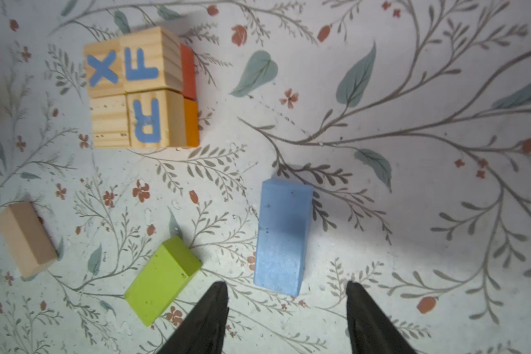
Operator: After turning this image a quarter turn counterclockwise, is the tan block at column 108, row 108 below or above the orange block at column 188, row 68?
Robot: Below.
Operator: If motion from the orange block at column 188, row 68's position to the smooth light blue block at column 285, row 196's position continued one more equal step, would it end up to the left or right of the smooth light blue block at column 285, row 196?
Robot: Right.
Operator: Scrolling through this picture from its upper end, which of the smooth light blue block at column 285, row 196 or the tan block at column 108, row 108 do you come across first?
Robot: The tan block.
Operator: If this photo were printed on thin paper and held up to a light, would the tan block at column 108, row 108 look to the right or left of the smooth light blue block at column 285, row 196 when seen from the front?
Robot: Left.
